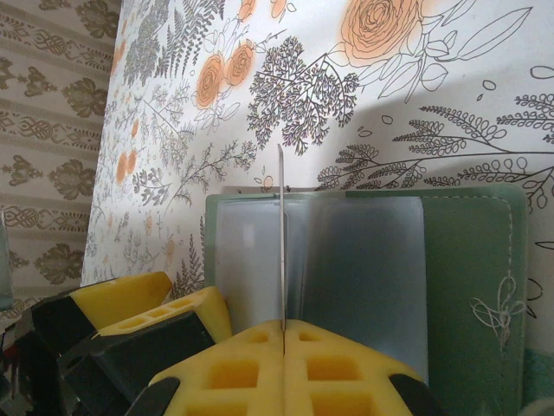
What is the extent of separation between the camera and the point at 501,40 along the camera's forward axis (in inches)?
3.89

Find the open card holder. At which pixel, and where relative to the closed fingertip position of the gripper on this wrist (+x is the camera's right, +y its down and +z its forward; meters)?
(467, 286), offset (0.052, -0.013, 0.002)

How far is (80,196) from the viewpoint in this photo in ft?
1.869

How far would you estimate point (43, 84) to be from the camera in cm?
53.3

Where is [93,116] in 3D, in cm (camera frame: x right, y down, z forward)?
(-32.1, -15.8, 58.0)

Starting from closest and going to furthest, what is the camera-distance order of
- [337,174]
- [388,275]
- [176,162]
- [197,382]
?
1. [197,382]
2. [388,275]
3. [337,174]
4. [176,162]

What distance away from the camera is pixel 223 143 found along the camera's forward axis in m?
0.220

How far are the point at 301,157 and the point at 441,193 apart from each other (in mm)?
70

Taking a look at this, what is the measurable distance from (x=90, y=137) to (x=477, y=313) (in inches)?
24.99

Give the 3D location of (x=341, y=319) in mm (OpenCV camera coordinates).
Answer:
(22, 40, 121)

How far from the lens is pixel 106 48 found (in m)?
0.588

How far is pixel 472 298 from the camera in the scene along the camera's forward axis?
0.094 metres

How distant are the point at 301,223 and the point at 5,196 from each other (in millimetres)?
558

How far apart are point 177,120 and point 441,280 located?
0.813 feet

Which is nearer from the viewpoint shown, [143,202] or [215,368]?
[215,368]

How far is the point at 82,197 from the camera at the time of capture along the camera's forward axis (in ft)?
1.879

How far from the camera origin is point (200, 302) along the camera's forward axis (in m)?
0.152

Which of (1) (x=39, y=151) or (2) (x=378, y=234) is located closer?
(2) (x=378, y=234)
